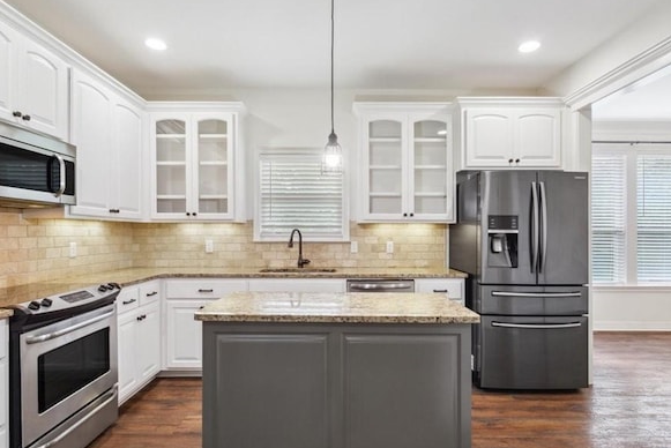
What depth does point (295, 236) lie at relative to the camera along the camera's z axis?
13.9 feet

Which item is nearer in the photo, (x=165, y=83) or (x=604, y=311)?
(x=165, y=83)

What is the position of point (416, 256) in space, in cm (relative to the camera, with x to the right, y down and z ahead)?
(83, 34, 428)

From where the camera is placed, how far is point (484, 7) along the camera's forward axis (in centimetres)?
275

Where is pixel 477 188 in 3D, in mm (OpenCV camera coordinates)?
(1190, -294, 3505)

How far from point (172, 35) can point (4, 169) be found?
1551 millimetres

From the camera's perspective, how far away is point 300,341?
6.38ft

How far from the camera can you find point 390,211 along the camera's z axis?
406 cm

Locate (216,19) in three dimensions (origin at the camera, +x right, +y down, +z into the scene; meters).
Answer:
(-0.81, -1.40, 2.87)

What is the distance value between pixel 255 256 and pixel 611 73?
341 centimetres

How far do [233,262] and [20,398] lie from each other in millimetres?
2401

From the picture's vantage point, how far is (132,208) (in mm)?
3629

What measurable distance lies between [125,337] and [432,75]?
3.43m

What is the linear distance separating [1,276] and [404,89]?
12.2 ft

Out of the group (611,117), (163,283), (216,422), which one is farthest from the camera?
(611,117)

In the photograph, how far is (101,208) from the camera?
3.13 m

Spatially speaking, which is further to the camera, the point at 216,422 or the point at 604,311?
the point at 604,311

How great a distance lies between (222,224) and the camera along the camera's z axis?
4.26 metres

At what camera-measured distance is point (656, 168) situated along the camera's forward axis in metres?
5.54

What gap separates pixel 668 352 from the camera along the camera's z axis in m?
4.53

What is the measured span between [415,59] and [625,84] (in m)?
1.56

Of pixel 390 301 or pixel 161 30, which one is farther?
pixel 161 30

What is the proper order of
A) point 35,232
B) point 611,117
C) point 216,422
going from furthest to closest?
point 611,117
point 35,232
point 216,422
